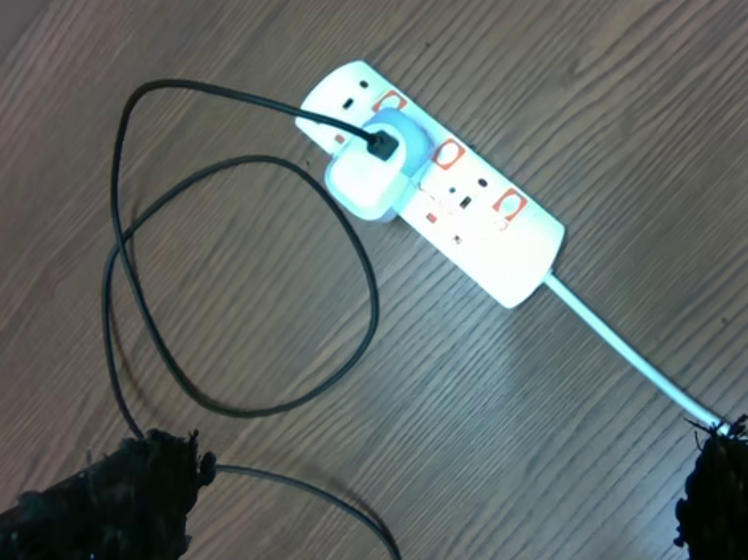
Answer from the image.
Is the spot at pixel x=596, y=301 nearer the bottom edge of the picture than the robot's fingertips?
No.

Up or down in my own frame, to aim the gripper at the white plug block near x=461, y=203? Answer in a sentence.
Move down.

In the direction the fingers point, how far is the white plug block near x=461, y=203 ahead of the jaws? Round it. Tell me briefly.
Roughly 0.26 metres.

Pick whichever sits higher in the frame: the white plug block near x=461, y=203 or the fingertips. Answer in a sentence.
The white plug block near x=461, y=203 is higher in the frame.

